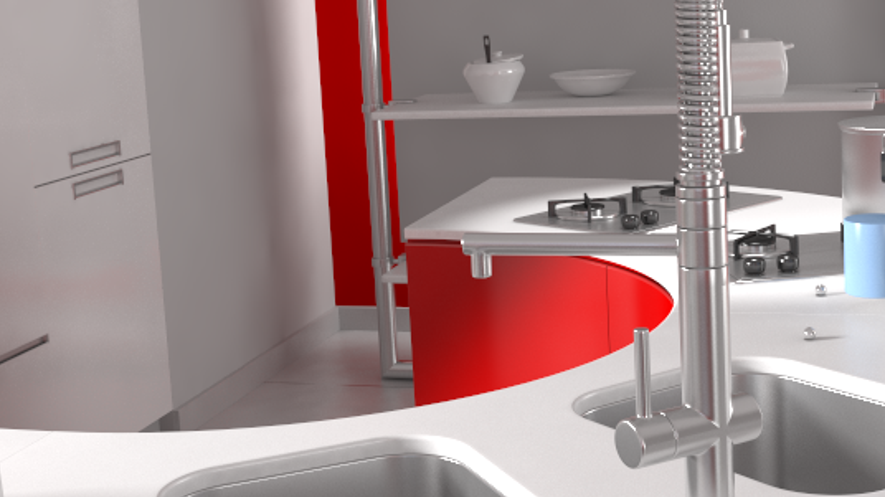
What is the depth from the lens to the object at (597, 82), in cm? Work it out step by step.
Edges: (550, 76), (631, 76)
Actual span parallel to the image plane ≈ 25.4 cm
Span in pixels = 631 − 550 = 81 px
Focal length ≈ 1460 px
Depth = focal length × actual span ÷ span in pixels = 1460 × 25.4 ÷ 81 = 457.8 cm
